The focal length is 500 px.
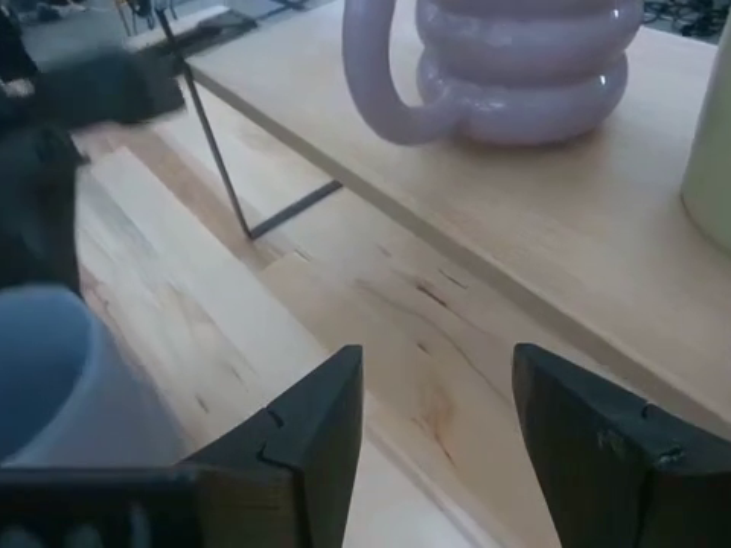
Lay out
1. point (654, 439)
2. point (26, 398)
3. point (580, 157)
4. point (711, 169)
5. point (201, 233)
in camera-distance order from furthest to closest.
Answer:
point (201, 233)
point (26, 398)
point (580, 157)
point (711, 169)
point (654, 439)

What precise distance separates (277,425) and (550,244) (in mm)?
132

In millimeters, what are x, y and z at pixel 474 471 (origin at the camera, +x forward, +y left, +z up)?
(266, -59, -107)

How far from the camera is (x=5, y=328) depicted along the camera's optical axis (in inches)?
8.76

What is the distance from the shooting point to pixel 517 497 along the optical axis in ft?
0.835

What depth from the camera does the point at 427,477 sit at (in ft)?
0.878

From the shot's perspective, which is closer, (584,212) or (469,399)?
(584,212)

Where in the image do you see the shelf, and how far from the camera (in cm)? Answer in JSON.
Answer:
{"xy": [571, 229], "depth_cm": 17.5}

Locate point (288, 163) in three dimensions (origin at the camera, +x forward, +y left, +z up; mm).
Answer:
(482, 73, 106)

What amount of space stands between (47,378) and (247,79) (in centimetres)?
18.4

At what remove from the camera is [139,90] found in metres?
0.196

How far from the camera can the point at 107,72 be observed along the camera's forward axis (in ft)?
0.634

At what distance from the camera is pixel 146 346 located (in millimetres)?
355

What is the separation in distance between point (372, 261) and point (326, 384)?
0.299 meters

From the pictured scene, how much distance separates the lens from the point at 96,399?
0.183m

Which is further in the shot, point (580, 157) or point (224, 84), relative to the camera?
point (224, 84)

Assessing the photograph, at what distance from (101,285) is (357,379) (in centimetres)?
37.1

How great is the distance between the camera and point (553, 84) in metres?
0.182
